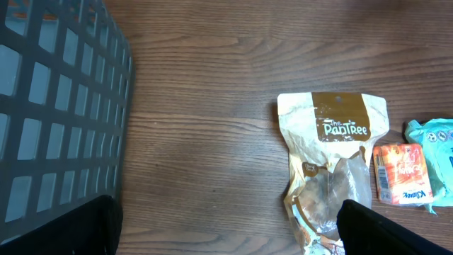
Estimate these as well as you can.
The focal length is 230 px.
### If a reach ended at the small teal packet at (x=432, y=134) instead of the Pantree pouch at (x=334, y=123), which way must the arm go to fix it, right or left?
Left.

### After a quarter turn to the left, which edge would the Pantree pouch be closer to, the bottom or top?
Top.

### To set a sponge in the same half of the image as the small teal packet at (x=432, y=134), should the robot put it in the left or right half?
Right.

